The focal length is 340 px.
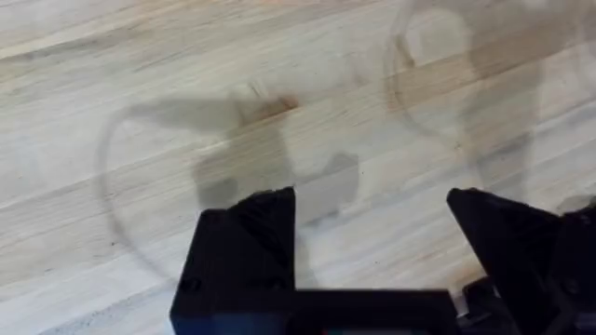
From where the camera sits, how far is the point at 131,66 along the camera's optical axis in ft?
1.19

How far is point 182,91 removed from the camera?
377 mm

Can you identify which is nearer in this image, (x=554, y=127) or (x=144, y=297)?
(x=144, y=297)

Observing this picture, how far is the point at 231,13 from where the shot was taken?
382 mm

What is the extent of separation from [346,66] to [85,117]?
30.1cm

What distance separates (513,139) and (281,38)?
359mm

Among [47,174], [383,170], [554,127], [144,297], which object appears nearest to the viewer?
[47,174]

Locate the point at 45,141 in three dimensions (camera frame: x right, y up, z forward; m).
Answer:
(-0.258, 0.030, 0.350)

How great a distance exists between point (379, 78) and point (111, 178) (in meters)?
0.34

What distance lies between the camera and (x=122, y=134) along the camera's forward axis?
367mm

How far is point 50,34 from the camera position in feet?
1.12

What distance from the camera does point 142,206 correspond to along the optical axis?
14.89 inches

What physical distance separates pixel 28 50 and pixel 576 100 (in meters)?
0.71

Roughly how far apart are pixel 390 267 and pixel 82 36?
45.3cm

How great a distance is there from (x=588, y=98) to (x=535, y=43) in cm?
12.8

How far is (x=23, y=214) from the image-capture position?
352mm

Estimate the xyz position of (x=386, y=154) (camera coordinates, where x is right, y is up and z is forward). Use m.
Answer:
(0.120, 0.022, 0.442)

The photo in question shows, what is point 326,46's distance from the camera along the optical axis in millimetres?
410

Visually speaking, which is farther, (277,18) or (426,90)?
(426,90)

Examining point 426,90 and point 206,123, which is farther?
point 426,90

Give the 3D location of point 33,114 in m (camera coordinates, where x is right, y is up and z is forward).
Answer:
(-0.267, 0.057, 0.346)

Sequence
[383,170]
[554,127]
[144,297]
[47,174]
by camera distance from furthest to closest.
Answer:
[554,127], [383,170], [144,297], [47,174]

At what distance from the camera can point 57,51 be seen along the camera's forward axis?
13.60 inches
